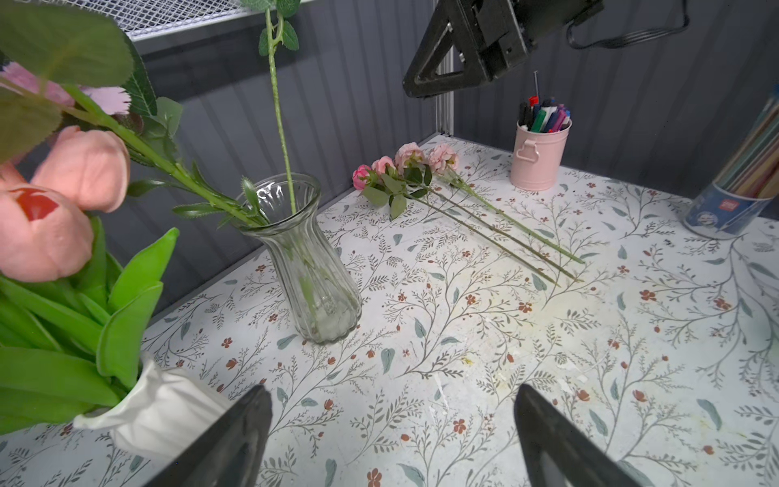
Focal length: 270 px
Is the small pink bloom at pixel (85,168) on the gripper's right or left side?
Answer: Left.
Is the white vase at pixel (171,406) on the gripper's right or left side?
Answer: Left.
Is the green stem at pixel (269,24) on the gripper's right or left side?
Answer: Left.
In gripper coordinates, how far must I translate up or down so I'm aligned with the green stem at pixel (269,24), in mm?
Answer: 147mm up.
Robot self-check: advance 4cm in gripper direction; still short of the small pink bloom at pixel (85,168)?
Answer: Yes.
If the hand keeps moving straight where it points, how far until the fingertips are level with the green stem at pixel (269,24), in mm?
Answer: 271mm.
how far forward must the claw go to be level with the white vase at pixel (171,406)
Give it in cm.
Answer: 7.6cm.
